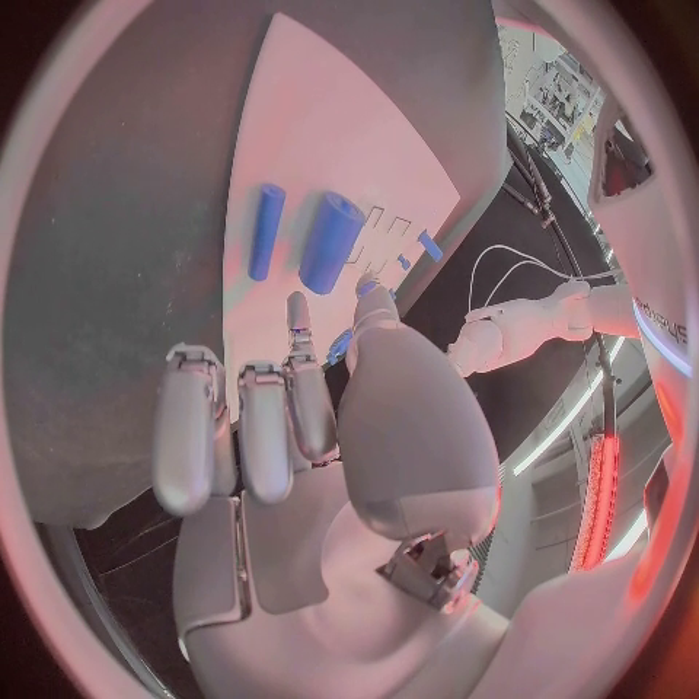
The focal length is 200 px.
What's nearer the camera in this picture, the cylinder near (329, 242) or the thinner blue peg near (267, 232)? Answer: It looks like the thinner blue peg is nearer.
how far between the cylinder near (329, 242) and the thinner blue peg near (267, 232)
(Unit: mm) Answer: approx 46 millimetres
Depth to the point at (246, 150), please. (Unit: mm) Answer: Roughly 71 millimetres.
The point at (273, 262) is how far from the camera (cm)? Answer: Looks like 14.1 centimetres.
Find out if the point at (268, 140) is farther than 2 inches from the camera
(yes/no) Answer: Yes.
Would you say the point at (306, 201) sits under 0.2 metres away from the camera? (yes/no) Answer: Yes.
